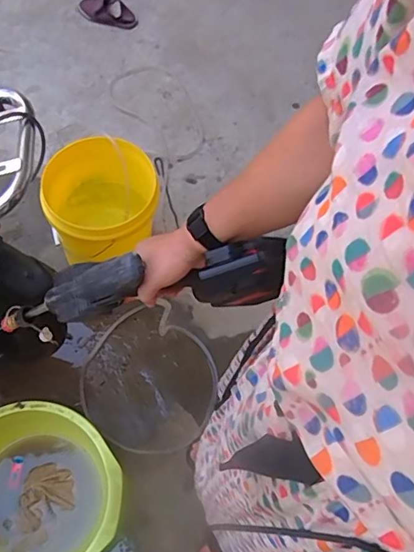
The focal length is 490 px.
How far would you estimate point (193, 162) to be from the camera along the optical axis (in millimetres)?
1765

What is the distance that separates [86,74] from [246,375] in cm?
177.5

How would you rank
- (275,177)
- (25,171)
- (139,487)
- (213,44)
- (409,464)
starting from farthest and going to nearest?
(213,44), (139,487), (25,171), (275,177), (409,464)

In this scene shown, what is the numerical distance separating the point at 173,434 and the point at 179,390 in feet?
0.434

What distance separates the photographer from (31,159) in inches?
24.83

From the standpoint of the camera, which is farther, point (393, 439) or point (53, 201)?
point (53, 201)

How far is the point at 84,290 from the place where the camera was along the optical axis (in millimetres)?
636

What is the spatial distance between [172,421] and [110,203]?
26.90 inches

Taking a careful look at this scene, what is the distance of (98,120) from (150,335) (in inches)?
34.78

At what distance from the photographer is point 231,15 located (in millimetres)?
2174

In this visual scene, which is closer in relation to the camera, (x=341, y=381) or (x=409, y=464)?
(x=409, y=464)

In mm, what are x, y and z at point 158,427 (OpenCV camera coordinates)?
(-133, 412, 1287)

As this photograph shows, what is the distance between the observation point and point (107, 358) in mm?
1355

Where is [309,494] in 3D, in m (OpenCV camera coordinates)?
(0.073, 0.162, 0.362)

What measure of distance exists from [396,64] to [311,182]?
0.670 ft

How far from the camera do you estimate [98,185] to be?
1454 mm

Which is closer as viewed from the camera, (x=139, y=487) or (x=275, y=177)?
(x=275, y=177)

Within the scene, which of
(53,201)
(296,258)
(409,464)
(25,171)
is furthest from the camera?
(53,201)

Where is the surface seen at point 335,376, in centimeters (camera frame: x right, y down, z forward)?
(6.8, 5.6, 27.7)

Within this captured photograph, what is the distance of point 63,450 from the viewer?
46.68 inches

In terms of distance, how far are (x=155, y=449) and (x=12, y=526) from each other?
0.399 m

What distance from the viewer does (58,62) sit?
1968 millimetres

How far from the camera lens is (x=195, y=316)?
4.800 feet
